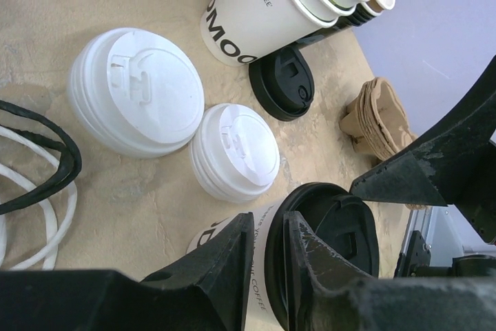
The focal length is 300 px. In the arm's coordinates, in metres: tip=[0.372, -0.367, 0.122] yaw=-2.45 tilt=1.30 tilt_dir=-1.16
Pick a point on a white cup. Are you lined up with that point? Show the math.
White cup: at (246, 27)
Where the gripper would land if lowered straight down: (170, 237)
Gap right in the image ≈ 0.014 m
Gap up in the image ≈ 0.166 m
Image right, in the arm's axes = (cos(yaw), sin(yaw)) = (cos(-2.45), sin(-2.45)) = (-0.770, -0.638)
Image up, in the arm's axes = (-sin(yaw), cos(yaw)) = (0.638, -0.770)
Move = gap right × image right + gap up × image up = 0.014 × (-0.770, -0.638) + 0.166 × (0.638, -0.770) = (0.095, -0.137) m
New position = tip + move = (0.372, -0.367) + (0.095, -0.137) = (0.467, -0.504) m
Distance to move = √(0.095² + (-0.137)²) = 0.167 m
Lined up (within 0.02 m)? 0.167 ≥ 0.02, so no
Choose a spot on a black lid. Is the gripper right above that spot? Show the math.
Black lid: at (279, 72)
Where the gripper would land if lowered straight down: (170, 237)
Gap right in the image ≈ 0.080 m
Gap up in the image ≈ 0.174 m
Image right, in the arm's axes = (cos(yaw), sin(yaw)) = (cos(-2.45), sin(-2.45)) = (-0.770, -0.638)
Image up, in the arm's axes = (-sin(yaw), cos(yaw)) = (0.638, -0.770)
Move = gap right × image right + gap up × image up = 0.080 × (-0.770, -0.638) + 0.174 × (0.638, -0.770) = (0.049, -0.185) m
New position = tip + move = (0.372, -0.367) + (0.049, -0.185) = (0.421, -0.552) m
Distance to move = √(0.049² + (-0.185)²) = 0.191 m
Lined up (within 0.02 m)? 0.191 ≥ 0.02, so no
